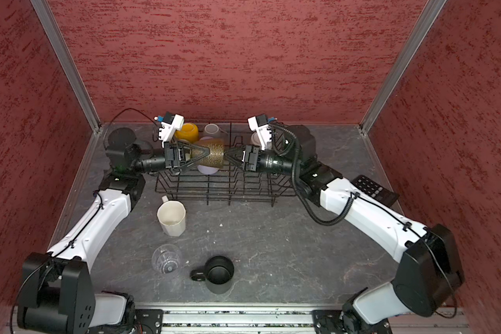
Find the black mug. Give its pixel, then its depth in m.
(217, 273), 0.834 m
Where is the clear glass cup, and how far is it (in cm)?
(166, 259), 86.2 cm
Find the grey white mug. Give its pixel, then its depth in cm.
(212, 128), 105.1 cm
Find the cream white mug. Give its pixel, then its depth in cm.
(171, 214), 90.2 cm
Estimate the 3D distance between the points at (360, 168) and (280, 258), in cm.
50.4
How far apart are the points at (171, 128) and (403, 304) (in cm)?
57.0
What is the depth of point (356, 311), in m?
0.649
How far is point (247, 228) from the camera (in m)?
0.936
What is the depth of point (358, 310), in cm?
64.1
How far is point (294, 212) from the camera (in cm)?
97.4
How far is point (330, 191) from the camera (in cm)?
57.2
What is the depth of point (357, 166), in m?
1.103
